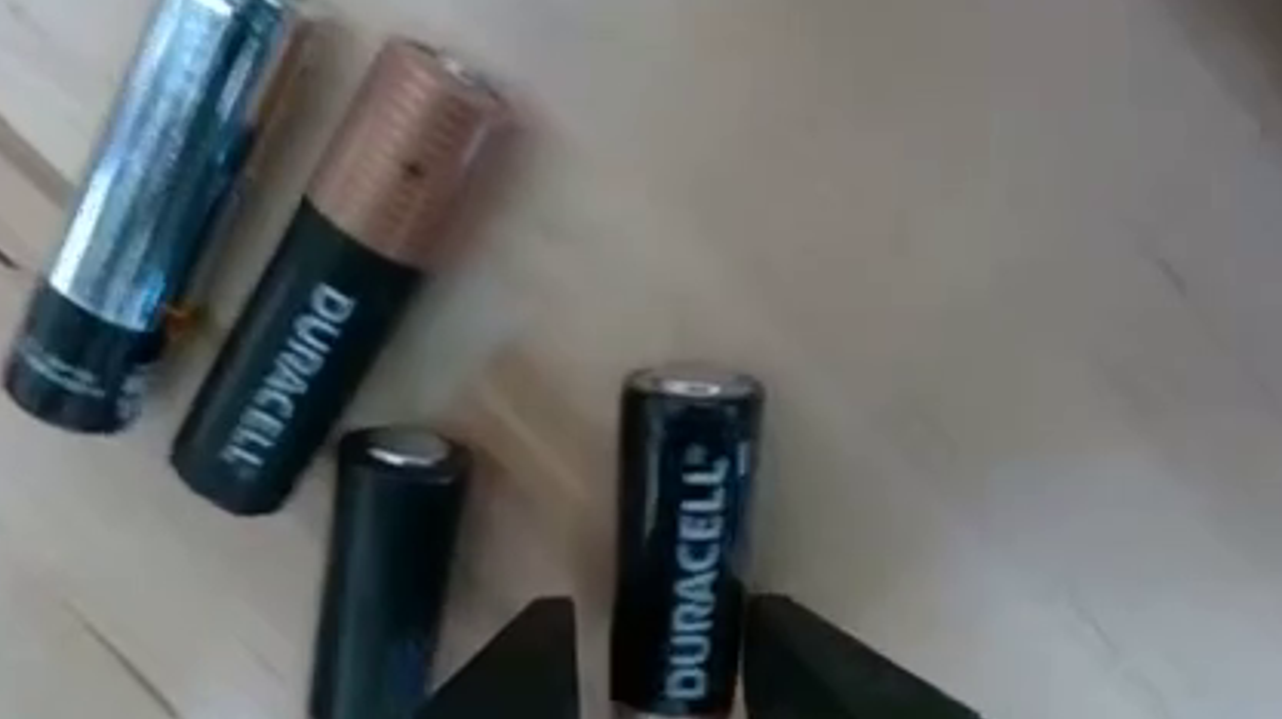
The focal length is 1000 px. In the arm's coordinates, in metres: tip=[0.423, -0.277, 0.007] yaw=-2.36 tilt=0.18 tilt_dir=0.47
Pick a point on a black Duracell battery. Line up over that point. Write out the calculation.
Black Duracell battery: at (677, 576)
Spot straight below the gripper: (654, 644)
Offset right in the picture: about 0.003 m
Offset up in the picture: about 0.013 m
Picture right, in the arm's axes = (cos(yaw), sin(yaw)) = (cos(-2.36), sin(-2.36)) = (-0.710, -0.704)
Picture up, in the arm's axes = (-sin(yaw), cos(yaw)) = (0.704, -0.710)
Move = offset right * picture right + offset up * picture up = 0.003 * (-0.710, -0.704) + 0.013 * (0.704, -0.710) = (0.007, -0.011) m
New position = tip + move = (0.423, -0.277) + (0.007, -0.011) = (0.430, -0.288) m
Length of the move = sqrt(0.007^2 + (-0.011)^2) = 0.013 m
Already lined up (within 0.02 m)? 0.013 < 0.02, so yes
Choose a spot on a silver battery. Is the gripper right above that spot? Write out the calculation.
Silver battery: at (155, 185)
Spot straight below the gripper: (654, 644)
Offset right in the picture: about -0.045 m
Offset up in the picture: about 0.049 m
Picture right, in the arm's axes = (cos(yaw), sin(yaw)) = (cos(-2.36), sin(-2.36)) = (-0.710, -0.704)
Picture up, in the arm's axes = (-sin(yaw), cos(yaw)) = (0.704, -0.710)
Move = offset right * picture right + offset up * picture up = -0.045 * (-0.710, -0.704) + 0.049 * (0.704, -0.710) = (0.066, -0.003) m
New position = tip + move = (0.423, -0.277) + (0.066, -0.003) = (0.489, -0.280) m
Length of the move = sqrt(0.066^2 + (-0.003)^2) = 0.066 m
Lined up (within 0.02 m)? 0.066 >= 0.02, so no
